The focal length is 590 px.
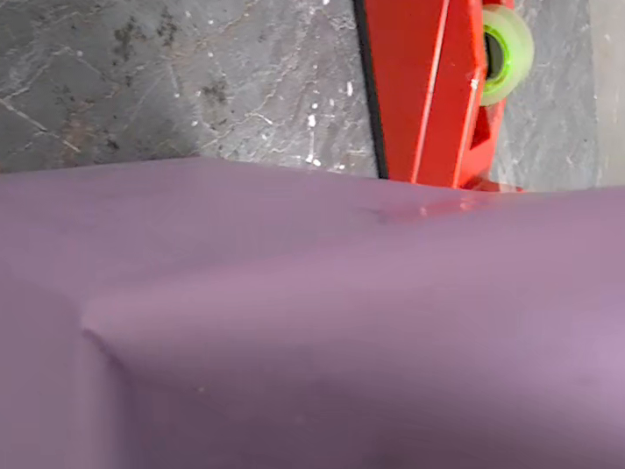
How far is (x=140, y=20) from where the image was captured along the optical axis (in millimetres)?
224

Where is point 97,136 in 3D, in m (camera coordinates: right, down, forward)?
(-0.078, -0.034, 0.213)

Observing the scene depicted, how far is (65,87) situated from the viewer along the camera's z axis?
20.3 centimetres

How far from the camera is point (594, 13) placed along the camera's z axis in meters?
0.69

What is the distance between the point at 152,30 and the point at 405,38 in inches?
5.49

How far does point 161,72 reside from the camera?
23.2cm

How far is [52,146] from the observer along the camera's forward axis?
0.657ft

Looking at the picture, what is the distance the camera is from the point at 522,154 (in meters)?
0.52

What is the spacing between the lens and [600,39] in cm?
69.8

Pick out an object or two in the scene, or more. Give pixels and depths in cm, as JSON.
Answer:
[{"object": "green roll", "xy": [506, 52], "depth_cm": 29.9}]

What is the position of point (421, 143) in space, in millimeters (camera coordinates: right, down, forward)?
(60, -48, 324)

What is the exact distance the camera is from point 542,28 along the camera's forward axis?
539mm
